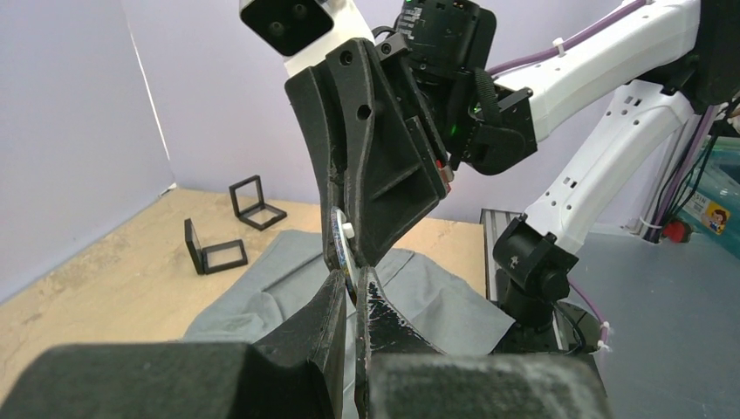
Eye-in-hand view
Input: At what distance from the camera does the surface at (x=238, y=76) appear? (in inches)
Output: 28.9 in
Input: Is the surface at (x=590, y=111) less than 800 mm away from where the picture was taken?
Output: Yes
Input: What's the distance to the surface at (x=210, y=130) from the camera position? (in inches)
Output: 32.0 in
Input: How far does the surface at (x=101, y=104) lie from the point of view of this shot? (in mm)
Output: 702 mm
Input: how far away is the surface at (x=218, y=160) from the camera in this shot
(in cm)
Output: 84.6 cm
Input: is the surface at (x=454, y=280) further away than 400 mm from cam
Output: Yes
